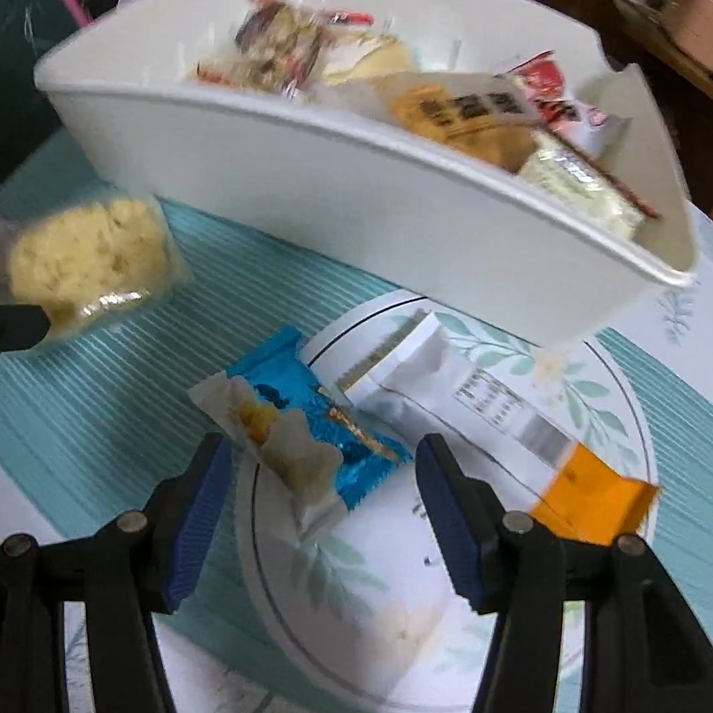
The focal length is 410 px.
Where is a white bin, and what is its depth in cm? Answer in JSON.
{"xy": [353, 188], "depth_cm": 13.9}
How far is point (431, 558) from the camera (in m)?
0.140
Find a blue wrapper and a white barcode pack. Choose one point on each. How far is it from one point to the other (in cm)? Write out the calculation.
Blue wrapper: at (274, 370), depth ~ 15.2 cm
White barcode pack: at (423, 389), depth ~ 15.0 cm
Gap in the image plane ~ 5.6 cm
Depth gap = 15.2 - 15.0 = 0.2 cm
Distance = sqrt(gap in the image plane**2 + depth gap**2) = sqrt(5.6**2 + 0.2**2) = 5.6 cm
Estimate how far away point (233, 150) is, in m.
0.145
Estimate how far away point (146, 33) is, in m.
0.195
